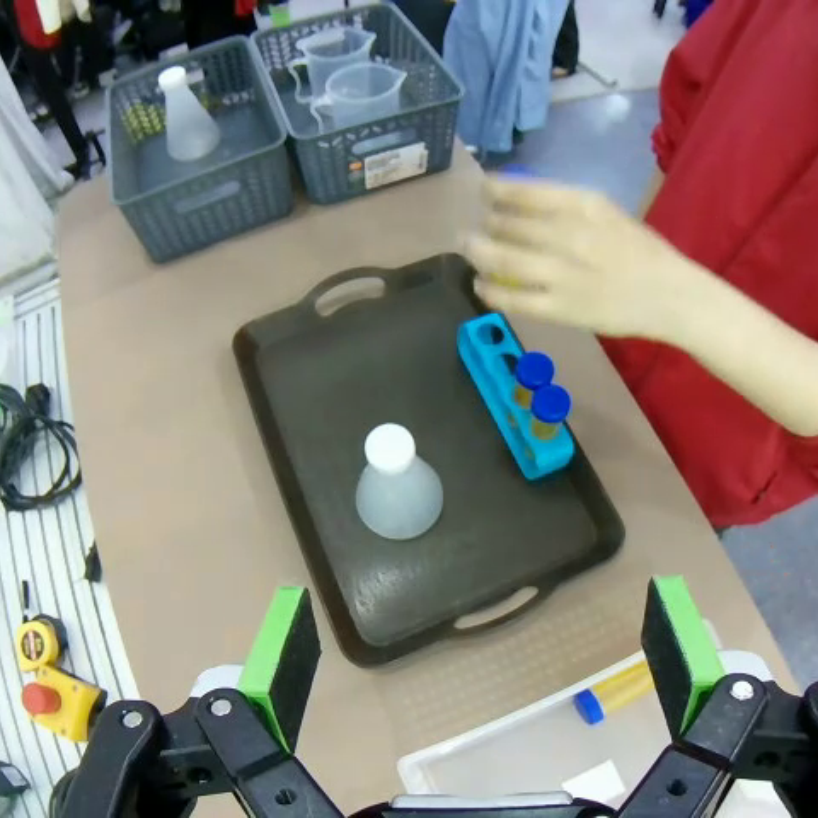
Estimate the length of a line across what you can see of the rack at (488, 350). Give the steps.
True span ≈ 17.4 cm
Edges: (475, 319), (555, 471)
Apparent span = √((555 - 475)² + (471 - 319)²) = 172 px
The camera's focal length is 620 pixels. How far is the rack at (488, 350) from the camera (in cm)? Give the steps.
Depth = focal length · true span / apparent span = 620 · 17.4 / 172 = 62.7 cm
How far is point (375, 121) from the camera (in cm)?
66.7
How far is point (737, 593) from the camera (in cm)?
57.5
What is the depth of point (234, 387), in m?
0.65
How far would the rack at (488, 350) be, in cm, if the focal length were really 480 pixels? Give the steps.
Depth = focal length · true span / apparent span = 480 · 17.4 / 172 = 48.6 cm
